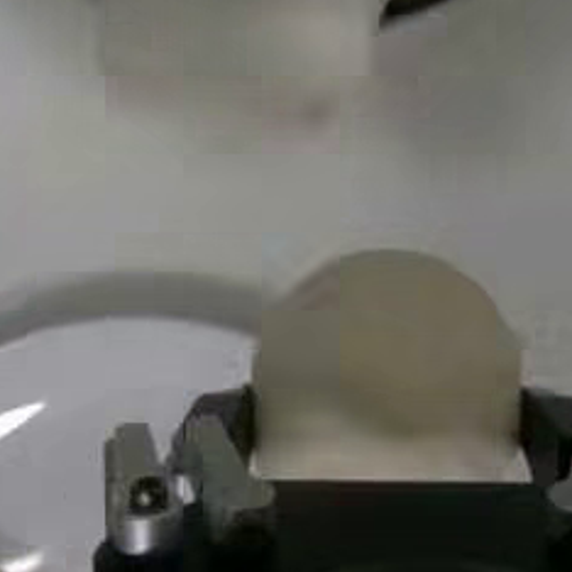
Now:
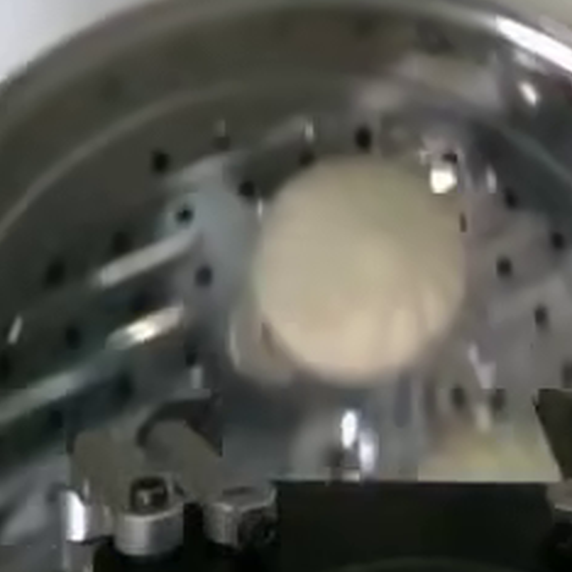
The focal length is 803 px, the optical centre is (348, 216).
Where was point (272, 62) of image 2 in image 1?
out of view
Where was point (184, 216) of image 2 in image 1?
out of view
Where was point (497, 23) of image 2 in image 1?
out of view
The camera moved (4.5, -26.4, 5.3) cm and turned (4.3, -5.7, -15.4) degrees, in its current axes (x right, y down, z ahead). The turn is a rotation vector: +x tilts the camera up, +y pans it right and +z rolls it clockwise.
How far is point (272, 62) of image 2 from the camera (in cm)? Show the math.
In image 1: out of view, so can't triangulate
Depth ≈ 29.0 cm
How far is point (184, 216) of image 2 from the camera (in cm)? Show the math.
In image 1: out of view, so can't triangulate
Depth ≈ 30.2 cm
